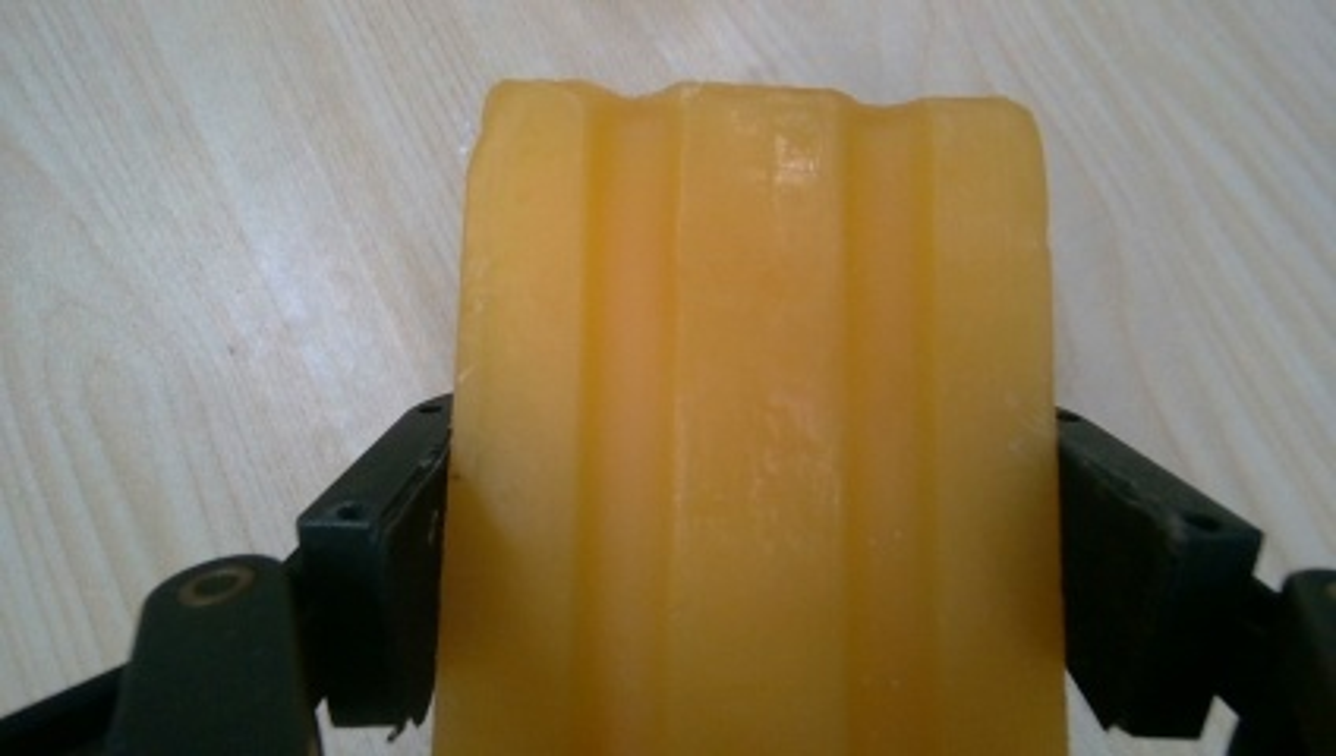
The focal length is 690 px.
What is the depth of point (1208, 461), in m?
0.141
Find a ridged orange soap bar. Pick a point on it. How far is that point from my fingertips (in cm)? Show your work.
Where the fingertips would meet: at (721, 417), depth ≈ 11.2 cm
Ridged orange soap bar: at (748, 414), depth ≈ 7.4 cm
Forward = object depth - fingertip depth = 7.4 - 11.2 = -3.8 cm
Right of the fingertips ≈ 0.0 cm
Down from the fingertips ≈ -0.3 cm
Straight-line distance = sqrt(forward^2 + right^2 + down^2) = sqrt((-3.8)^2 + 0.0^2 + (-0.3)^2) = 3.8 cm
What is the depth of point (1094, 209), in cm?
14.8
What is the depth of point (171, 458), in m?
0.130
